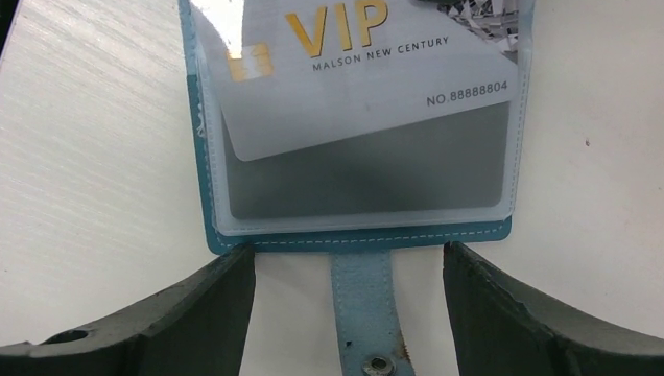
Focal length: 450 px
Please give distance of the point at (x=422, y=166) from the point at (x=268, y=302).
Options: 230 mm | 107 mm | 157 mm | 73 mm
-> 73 mm
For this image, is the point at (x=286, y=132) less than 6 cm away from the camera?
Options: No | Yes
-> No
